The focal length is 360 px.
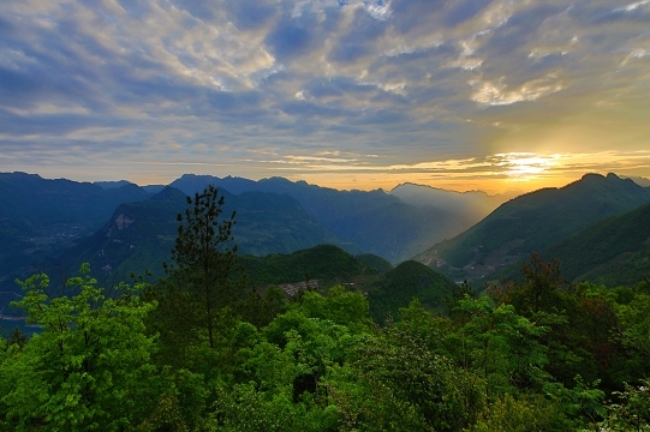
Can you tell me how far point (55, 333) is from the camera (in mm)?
12076

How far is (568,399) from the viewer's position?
12.6 m

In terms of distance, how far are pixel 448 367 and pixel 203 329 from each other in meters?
13.9

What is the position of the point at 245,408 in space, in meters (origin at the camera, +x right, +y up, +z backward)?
(-1.96, -4.80, -8.67)

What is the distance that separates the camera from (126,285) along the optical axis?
51.0ft

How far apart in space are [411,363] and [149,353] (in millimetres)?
10921

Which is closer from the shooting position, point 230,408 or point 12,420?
point 230,408

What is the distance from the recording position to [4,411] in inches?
560

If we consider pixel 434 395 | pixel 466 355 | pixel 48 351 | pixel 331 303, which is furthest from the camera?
pixel 331 303

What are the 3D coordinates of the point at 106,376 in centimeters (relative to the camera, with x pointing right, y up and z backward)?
(-758, -563, -1217)

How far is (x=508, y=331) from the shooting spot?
14476mm

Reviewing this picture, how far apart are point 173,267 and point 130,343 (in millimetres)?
9860

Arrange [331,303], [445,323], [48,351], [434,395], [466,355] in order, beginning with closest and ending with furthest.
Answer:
[434,395] < [48,351] < [466,355] < [445,323] < [331,303]

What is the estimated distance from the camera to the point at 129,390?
43.0 ft

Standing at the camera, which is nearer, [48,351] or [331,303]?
[48,351]

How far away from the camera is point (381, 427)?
320 inches

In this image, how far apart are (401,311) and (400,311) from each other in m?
0.24

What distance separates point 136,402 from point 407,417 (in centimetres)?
1067

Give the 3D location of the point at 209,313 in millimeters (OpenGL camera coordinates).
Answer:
(-6622, -5735, -20258)

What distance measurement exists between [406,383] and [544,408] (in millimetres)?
4198

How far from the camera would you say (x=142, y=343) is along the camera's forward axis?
542 inches

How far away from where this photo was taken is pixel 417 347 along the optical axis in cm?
997

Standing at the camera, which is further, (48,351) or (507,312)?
(507,312)
